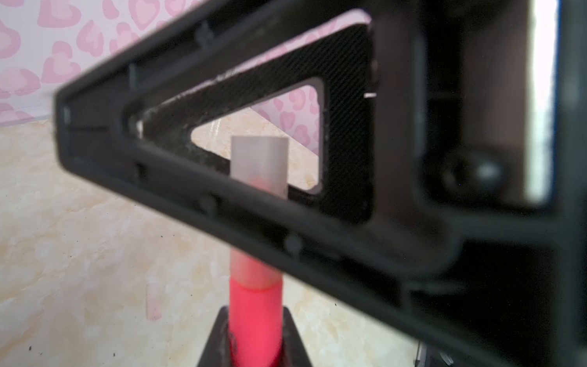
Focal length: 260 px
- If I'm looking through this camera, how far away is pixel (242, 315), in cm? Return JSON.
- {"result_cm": 6.9}
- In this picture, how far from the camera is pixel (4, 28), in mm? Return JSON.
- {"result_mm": 343}
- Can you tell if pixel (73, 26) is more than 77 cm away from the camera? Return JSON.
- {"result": false}
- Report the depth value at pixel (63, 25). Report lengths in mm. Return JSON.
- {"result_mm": 406}
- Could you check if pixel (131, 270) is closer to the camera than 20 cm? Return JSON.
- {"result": false}
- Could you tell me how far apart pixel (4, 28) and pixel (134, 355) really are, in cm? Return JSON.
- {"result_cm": 50.4}
